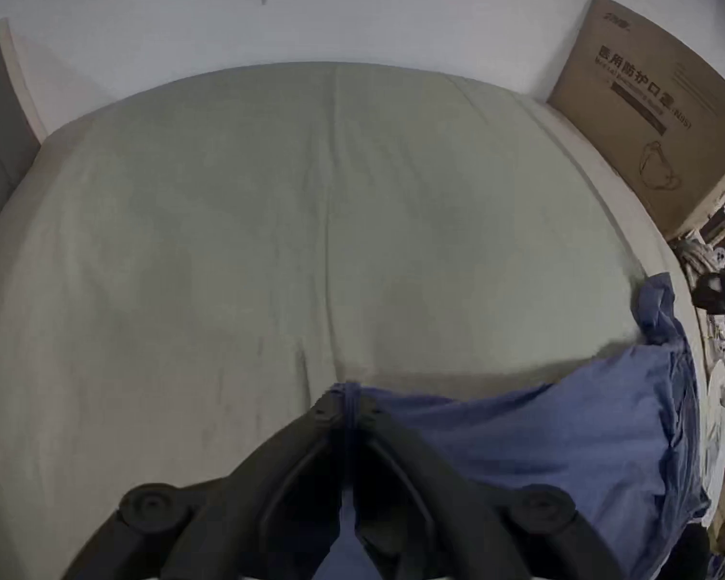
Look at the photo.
How far into the scene is the spot at pixel <472, 92>, counting from the camera? Give it in centimeters. Leave out the unit. Answer: 47.8
For this photo, is the spot at pixel <487, 208> or the spot at pixel <496, 362> closer to the camera? Answer: spot at pixel <496, 362>
Please tell me the depth of the spot at pixel <557, 190> as seen from the camera. Give it in centimeters. Leave out the unit. Answer: 33.2
Depth estimate for the spot at pixel <223, 161>, please. Give it in centimeters. Leave out the unit. Answer: 24.9
